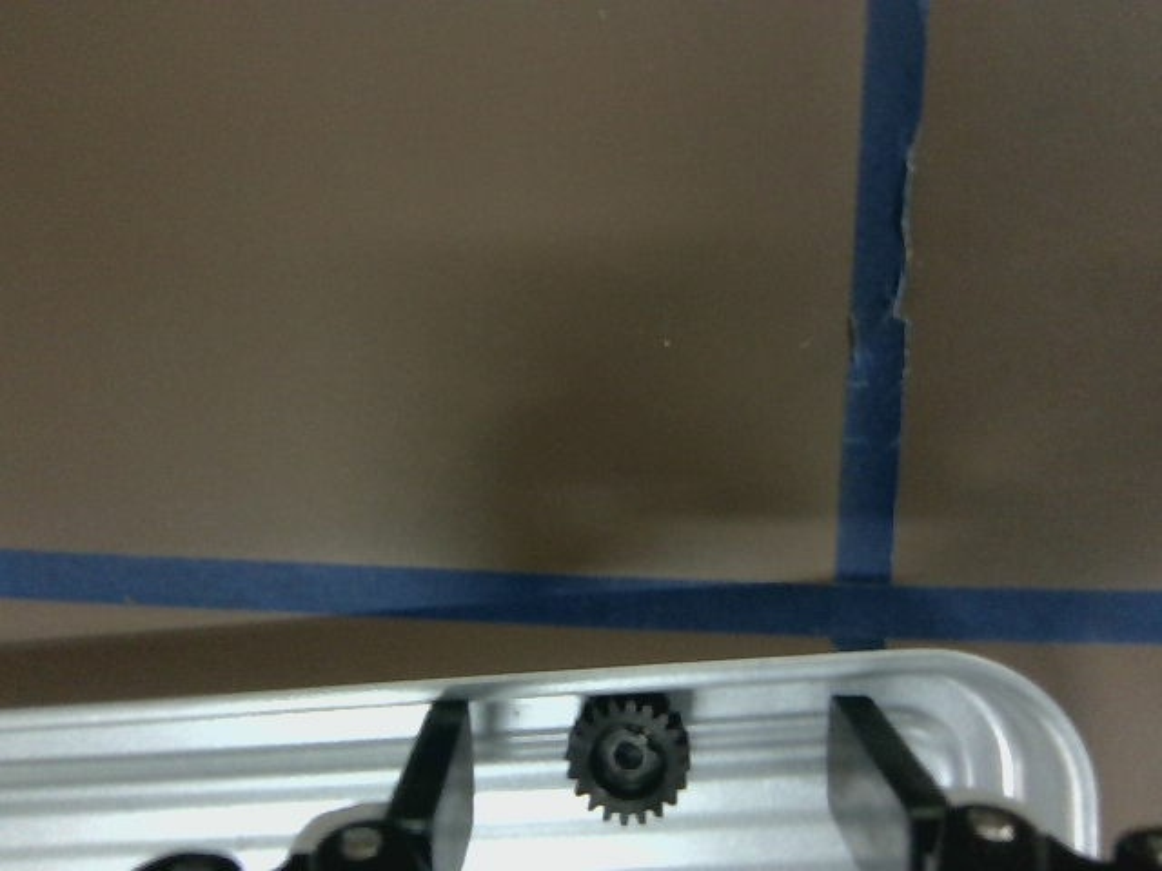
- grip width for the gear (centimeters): 2
